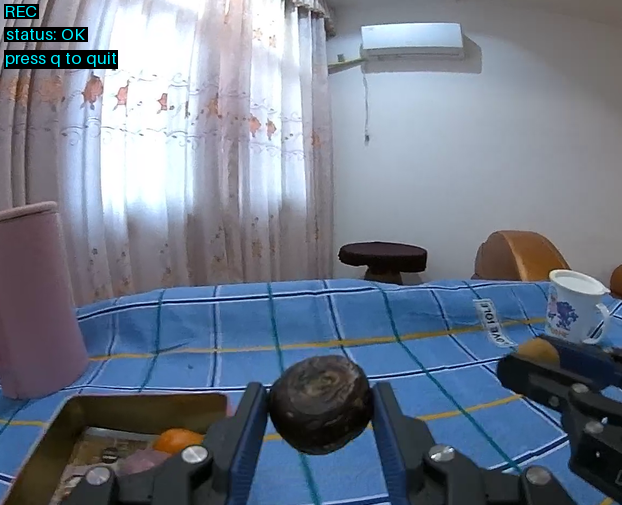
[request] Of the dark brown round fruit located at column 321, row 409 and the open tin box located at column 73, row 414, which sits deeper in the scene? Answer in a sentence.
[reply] As for the dark brown round fruit located at column 321, row 409 and the open tin box located at column 73, row 414, the farther away is the open tin box.
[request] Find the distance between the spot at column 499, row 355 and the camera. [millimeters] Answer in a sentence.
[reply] The distance from the camera to the spot at column 499, row 355 is 359 mm.
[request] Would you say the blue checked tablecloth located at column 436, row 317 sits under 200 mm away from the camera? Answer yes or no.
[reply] No.
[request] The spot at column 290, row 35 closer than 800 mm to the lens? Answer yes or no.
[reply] No.
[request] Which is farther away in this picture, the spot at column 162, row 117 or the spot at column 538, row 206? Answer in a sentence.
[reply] As for the spot at column 162, row 117 and the spot at column 538, row 206, the farther away is the spot at column 538, row 206.
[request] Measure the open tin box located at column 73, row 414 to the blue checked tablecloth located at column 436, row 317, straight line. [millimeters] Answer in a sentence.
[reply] distance from the open tin box located at column 73, row 414 to the blue checked tablecloth located at column 436, row 317 is roughly 442 mm
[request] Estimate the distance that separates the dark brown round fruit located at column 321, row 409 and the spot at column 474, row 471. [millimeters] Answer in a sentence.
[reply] A straight line from the dark brown round fruit located at column 321, row 409 to the spot at column 474, row 471 would be 54 mm long.
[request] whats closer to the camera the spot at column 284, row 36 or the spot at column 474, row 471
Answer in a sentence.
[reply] Between the spot at column 284, row 36 and the spot at column 474, row 471, the lens is nearest to the spot at column 474, row 471.
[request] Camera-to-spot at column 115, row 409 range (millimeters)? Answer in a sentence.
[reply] Relative to the camera, the spot at column 115, row 409 sits at a depth of 212 mm.
